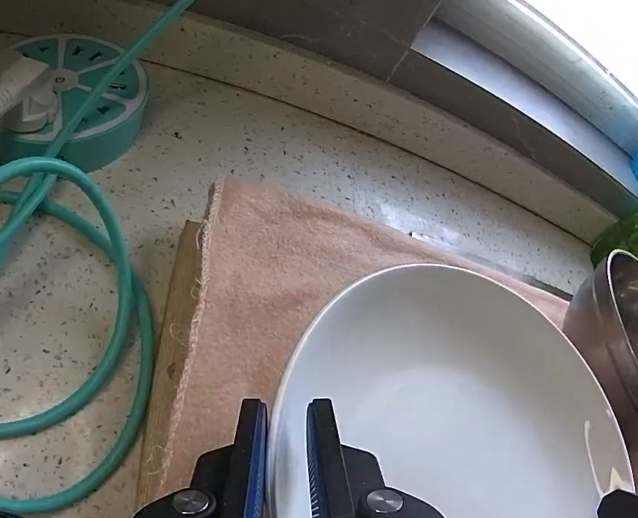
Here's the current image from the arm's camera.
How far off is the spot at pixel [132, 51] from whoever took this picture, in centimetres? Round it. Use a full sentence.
The camera is separated from the spot at pixel [132, 51] by 20 centimetres.
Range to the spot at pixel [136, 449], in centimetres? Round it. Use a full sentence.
The spot at pixel [136, 449] has a depth from the camera of 16 centimetres.
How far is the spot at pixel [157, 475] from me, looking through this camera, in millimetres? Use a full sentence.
Along the camera's viewing axis, the spot at pixel [157, 475] is 131 millimetres out.
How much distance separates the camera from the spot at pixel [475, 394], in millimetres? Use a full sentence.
Measured from the camera, the spot at pixel [475, 394] is 167 millimetres away.
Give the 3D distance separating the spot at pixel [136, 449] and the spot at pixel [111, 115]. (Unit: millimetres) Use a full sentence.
The distance separating the spot at pixel [136, 449] and the spot at pixel [111, 115] is roughly 171 millimetres.
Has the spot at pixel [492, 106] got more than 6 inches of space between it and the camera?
Yes
